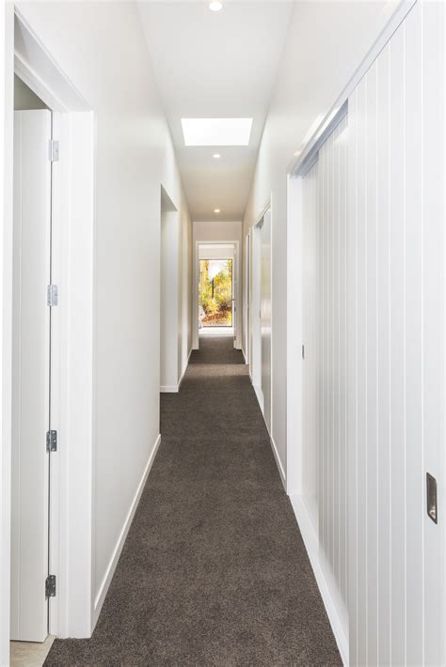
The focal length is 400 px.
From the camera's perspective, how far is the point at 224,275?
13.2 metres

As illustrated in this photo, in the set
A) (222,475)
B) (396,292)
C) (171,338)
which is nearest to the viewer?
(396,292)

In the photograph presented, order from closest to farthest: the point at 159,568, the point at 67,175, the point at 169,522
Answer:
the point at 67,175, the point at 159,568, the point at 169,522

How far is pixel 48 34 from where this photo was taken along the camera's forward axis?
116 cm

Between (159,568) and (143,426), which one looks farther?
(143,426)

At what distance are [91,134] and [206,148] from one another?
3359mm

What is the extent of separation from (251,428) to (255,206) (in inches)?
108

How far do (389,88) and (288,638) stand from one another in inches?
73.1

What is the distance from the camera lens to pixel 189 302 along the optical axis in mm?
7723

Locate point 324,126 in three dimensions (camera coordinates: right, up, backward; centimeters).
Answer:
(43, 87, -171)

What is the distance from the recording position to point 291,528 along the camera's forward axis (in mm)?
2258

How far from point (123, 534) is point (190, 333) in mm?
6110

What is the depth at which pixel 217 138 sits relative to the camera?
15.0ft

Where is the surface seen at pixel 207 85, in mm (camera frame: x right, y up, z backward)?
(-123, 1970, -3217)

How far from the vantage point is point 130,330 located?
229 cm

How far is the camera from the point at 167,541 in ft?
7.02

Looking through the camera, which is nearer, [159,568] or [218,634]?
[218,634]

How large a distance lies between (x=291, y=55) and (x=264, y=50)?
400 millimetres

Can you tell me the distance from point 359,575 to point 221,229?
26.0ft

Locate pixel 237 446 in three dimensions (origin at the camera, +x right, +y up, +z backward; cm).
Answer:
(12, -96, -344)

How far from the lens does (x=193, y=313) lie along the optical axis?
27.8 feet

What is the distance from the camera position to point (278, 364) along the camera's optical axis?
117 inches

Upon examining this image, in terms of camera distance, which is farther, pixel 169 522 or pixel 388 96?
pixel 169 522
